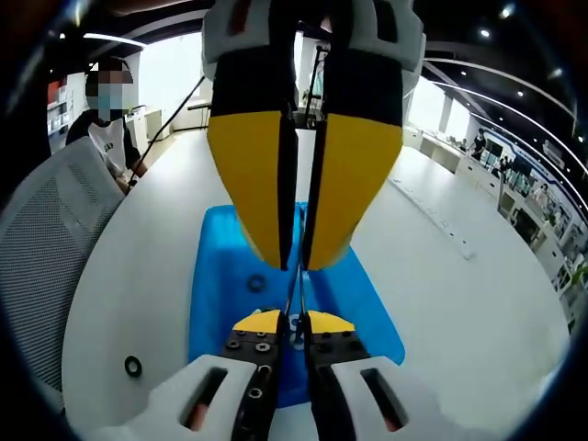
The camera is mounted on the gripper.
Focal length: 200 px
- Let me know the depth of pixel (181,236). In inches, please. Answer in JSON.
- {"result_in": 8.3}
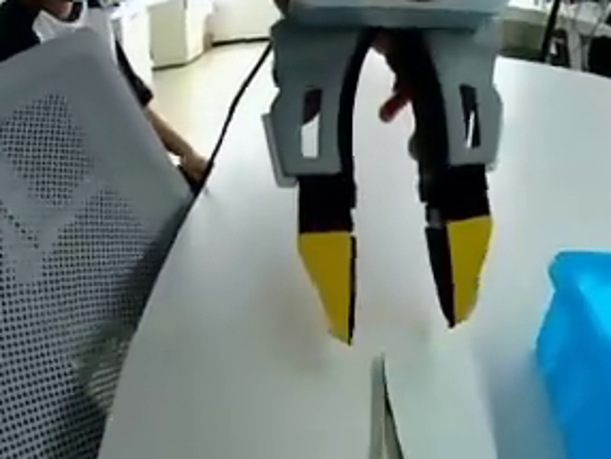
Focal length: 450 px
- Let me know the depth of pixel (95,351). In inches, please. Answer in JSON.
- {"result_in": 9.0}
